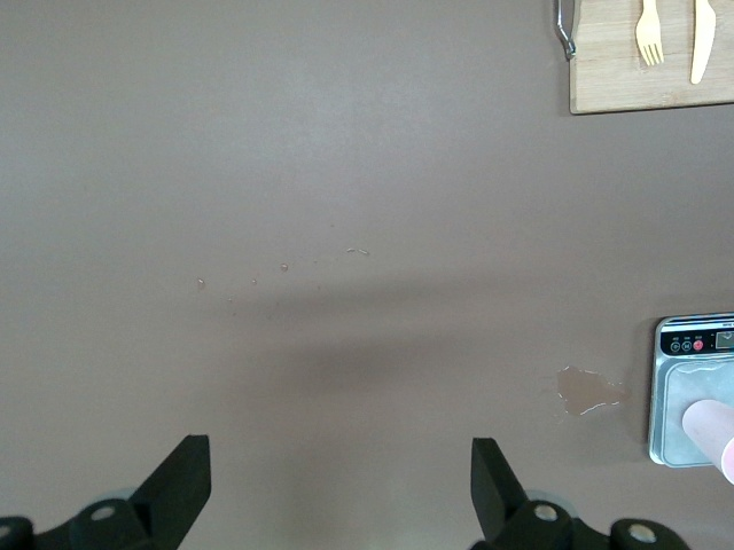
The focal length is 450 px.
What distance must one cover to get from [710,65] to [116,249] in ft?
2.389

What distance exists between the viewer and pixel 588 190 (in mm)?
536

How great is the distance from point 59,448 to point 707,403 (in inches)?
32.68

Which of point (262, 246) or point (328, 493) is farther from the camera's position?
point (328, 493)

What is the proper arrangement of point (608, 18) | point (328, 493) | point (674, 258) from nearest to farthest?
point (608, 18)
point (674, 258)
point (328, 493)

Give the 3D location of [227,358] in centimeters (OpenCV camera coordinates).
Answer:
(-18.2, 9.9, 56.5)

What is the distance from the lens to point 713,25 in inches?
19.59

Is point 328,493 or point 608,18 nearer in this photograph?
point 608,18

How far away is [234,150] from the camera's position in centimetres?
51.7

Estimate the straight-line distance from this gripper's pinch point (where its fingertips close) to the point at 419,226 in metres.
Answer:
0.402

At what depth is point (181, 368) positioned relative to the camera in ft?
1.856

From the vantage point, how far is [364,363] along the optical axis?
1.872 feet

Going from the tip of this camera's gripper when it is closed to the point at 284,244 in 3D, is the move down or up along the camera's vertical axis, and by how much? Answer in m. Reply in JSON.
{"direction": "up", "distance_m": 0.105}

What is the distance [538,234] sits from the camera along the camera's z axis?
54.4 centimetres

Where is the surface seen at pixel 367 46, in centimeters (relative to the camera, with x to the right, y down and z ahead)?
(-0.3, -26.4, 49.9)

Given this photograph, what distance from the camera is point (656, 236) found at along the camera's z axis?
548 mm

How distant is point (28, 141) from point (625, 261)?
730mm

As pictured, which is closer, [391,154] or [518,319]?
[391,154]

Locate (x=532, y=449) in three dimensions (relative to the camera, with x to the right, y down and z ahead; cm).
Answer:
(22.0, 23.0, 59.9)

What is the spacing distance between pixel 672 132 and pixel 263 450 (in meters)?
0.649

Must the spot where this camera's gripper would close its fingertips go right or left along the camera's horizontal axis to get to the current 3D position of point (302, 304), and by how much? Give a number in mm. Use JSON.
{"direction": "left", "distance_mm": 75}

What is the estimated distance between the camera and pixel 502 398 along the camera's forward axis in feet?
1.916

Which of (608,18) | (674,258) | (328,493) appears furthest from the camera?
(328,493)

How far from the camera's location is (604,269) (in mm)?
555

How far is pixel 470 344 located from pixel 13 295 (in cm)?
57.3

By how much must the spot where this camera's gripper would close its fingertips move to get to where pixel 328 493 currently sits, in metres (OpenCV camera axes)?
(-0.047, 0.229, 0.440)

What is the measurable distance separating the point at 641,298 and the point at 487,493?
1.762 feet
